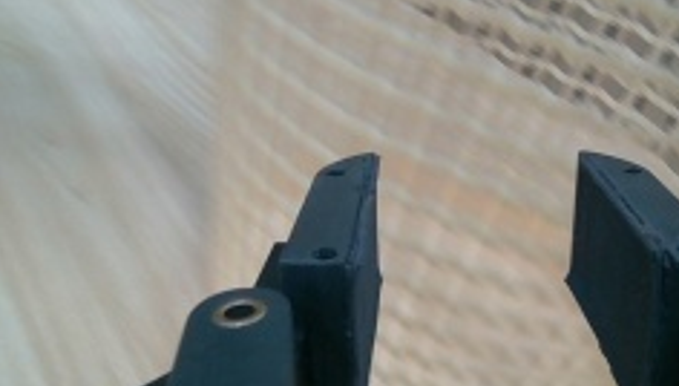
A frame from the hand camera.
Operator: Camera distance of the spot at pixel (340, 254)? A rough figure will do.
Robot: 76mm
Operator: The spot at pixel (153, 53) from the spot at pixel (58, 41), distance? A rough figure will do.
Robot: 59mm
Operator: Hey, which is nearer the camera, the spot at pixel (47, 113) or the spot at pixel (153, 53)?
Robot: the spot at pixel (47, 113)
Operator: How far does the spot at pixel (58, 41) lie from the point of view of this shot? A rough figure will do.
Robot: 433mm
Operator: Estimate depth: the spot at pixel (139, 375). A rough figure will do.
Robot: 237mm
